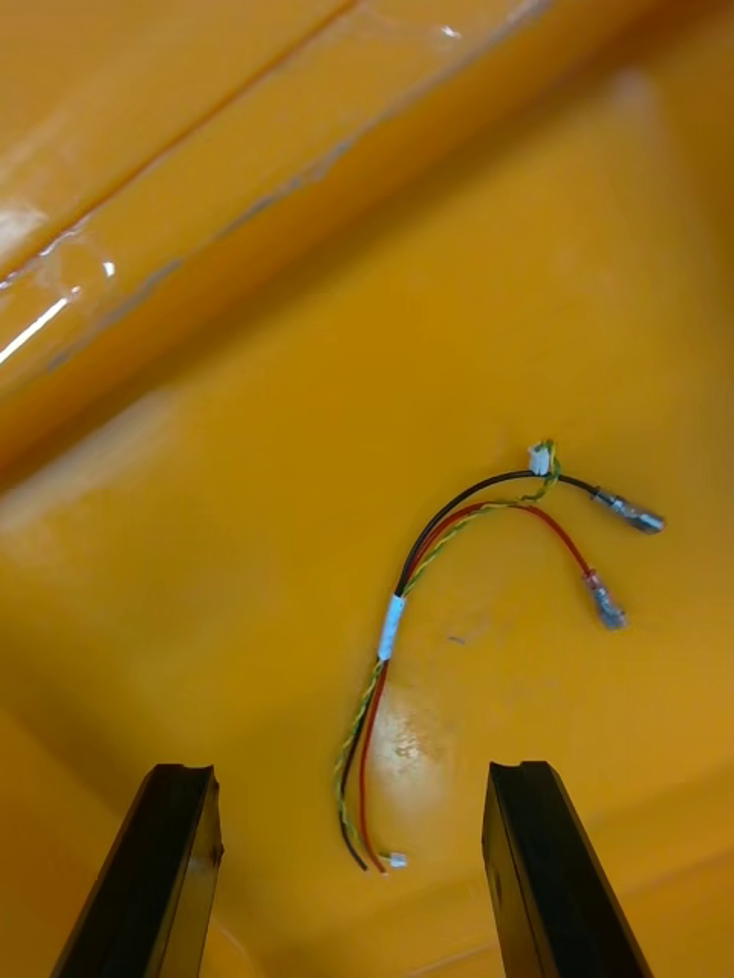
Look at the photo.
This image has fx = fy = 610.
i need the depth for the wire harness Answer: around 18.8 centimetres
